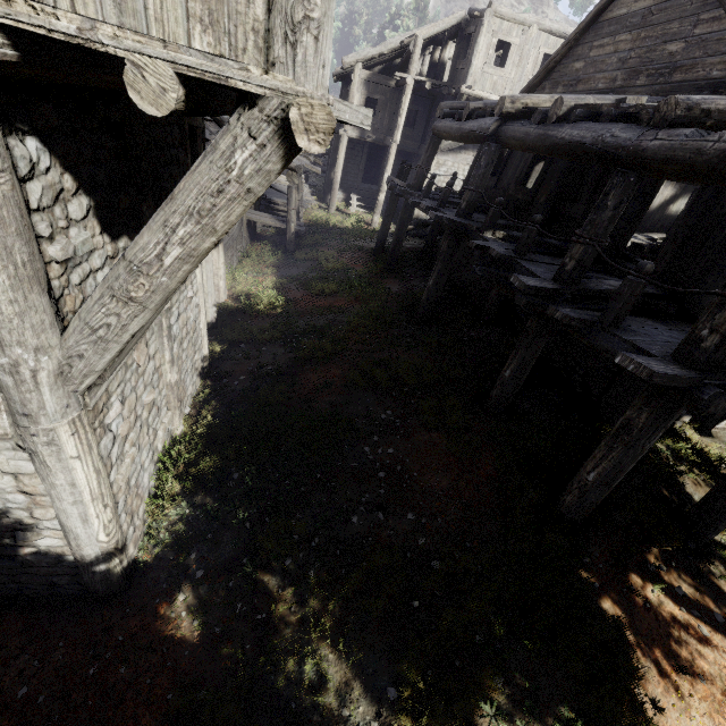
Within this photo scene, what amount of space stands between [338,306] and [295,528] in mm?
7821

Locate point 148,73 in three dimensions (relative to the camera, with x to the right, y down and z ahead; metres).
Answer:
(-1.30, -1.76, 2.20)

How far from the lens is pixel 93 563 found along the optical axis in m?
4.47

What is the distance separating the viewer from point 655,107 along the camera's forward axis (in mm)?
5121

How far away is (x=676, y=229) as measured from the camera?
6.50m

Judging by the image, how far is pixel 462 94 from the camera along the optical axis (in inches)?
675

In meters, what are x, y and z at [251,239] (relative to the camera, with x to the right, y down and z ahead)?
(-5.60, -6.17, 18.20)

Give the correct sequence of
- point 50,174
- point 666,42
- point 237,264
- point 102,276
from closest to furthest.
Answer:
point 50,174 → point 102,276 → point 666,42 → point 237,264

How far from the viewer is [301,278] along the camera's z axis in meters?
14.5

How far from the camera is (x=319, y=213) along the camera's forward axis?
75.2 ft

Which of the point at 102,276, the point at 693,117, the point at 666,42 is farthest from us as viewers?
the point at 666,42

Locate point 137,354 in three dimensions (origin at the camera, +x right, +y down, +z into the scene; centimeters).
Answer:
(-308, -12, 496)

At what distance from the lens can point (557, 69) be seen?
34.0 feet

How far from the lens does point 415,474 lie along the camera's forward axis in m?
6.02

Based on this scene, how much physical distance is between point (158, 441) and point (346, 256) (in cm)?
1264

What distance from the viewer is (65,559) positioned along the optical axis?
14.7ft

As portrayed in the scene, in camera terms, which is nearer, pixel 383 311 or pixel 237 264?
pixel 383 311

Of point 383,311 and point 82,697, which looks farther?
point 383,311

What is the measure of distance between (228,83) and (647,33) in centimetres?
1019

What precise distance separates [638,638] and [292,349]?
837cm

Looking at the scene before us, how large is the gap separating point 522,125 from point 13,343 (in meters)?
9.42

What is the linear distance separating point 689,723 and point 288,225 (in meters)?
17.5

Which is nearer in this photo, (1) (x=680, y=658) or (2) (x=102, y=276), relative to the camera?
(2) (x=102, y=276)
